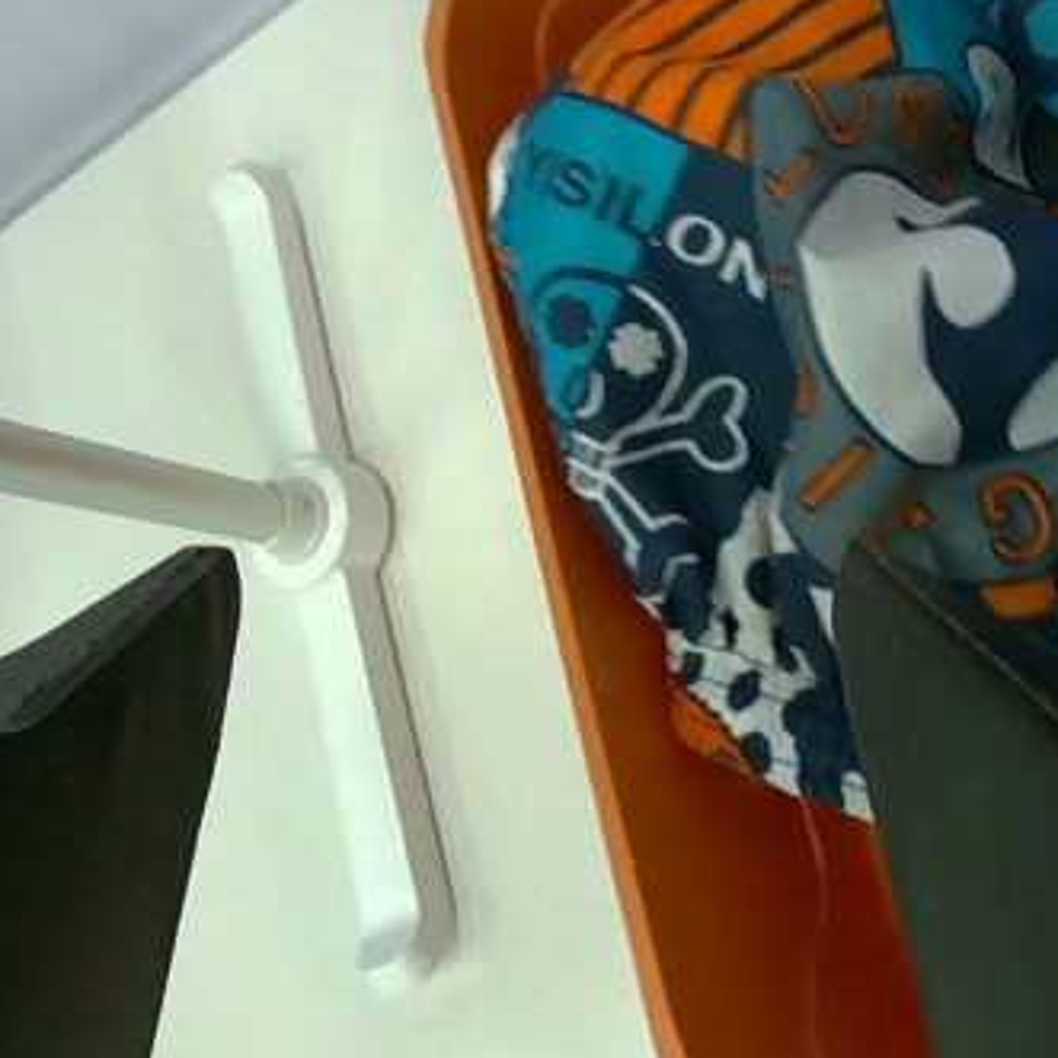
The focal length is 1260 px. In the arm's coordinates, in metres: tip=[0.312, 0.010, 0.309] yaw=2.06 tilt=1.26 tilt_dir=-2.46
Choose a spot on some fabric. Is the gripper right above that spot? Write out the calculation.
Fabric: at (1021, 225)
Spot straight below the gripper: (1022, 744)
Offset right in the picture ≈ 0.044 m
Offset up in the picture ≈ 0.090 m
Picture right, in the arm's axes = (cos(yaw), sin(yaw)) = (cos(2.06), sin(2.06)) = (-0.470, 0.883)
Picture up, in the arm's axes = (-sin(yaw), cos(yaw)) = (-0.883, -0.470)
Move = offset right * picture right + offset up * picture up = 0.044 * (-0.470, 0.883) + 0.090 * (-0.883, -0.470) = (-0.100, -0.003) m
Goal = tip + move = (0.312, 0.010) + (-0.100, -0.003) = (0.212, 0.007) m
Length of the move = sqrt((-0.100)^2 + (-0.003)^2) = 0.100 m
Lined up (within 0.02 m)? 0.100 >= 0.02, so no
